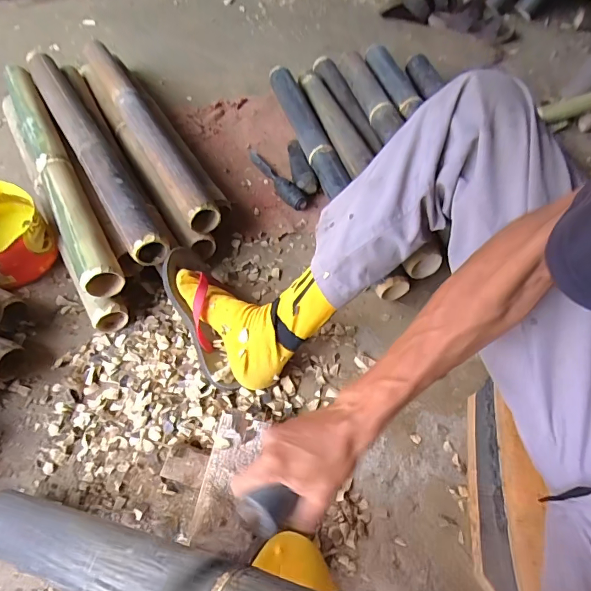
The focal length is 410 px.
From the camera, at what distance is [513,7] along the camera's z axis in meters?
1.161

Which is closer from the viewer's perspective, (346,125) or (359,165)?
(359,165)

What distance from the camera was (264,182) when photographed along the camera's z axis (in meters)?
0.859

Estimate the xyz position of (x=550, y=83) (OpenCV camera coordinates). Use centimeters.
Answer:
(68.4, -56.7, 111.2)

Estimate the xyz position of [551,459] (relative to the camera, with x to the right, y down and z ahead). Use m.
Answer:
(0.233, 0.150, 0.378)

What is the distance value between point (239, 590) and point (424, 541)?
0.313 m

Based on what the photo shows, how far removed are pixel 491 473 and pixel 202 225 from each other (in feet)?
1.770

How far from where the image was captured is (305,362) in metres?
0.635

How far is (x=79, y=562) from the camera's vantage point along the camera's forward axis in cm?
35.3

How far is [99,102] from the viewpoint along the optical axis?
93.6 cm

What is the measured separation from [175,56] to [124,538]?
1.260 m

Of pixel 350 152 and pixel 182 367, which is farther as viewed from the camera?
pixel 350 152

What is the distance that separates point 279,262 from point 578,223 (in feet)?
1.747

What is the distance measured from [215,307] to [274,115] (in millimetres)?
603

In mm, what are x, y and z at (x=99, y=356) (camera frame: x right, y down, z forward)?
(-292, 91, 617)

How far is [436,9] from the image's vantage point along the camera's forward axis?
127.1 cm

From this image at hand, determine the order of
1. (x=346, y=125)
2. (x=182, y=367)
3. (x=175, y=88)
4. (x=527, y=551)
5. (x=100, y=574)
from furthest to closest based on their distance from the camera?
1. (x=175, y=88)
2. (x=346, y=125)
3. (x=182, y=367)
4. (x=527, y=551)
5. (x=100, y=574)

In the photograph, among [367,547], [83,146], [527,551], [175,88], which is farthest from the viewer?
[175,88]

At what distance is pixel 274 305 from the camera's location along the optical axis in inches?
22.37

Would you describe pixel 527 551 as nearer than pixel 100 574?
No

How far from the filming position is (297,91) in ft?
3.206

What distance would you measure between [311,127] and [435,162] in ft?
1.703

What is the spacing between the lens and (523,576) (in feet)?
1.341
